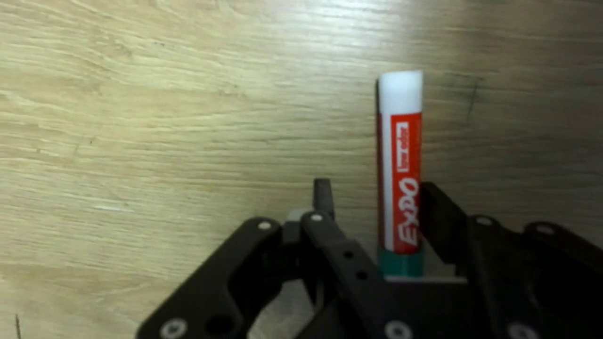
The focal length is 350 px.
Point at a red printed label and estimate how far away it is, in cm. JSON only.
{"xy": [405, 123], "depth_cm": 15.4}
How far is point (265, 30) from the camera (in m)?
0.16
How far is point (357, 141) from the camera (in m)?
0.17
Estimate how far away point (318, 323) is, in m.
0.08
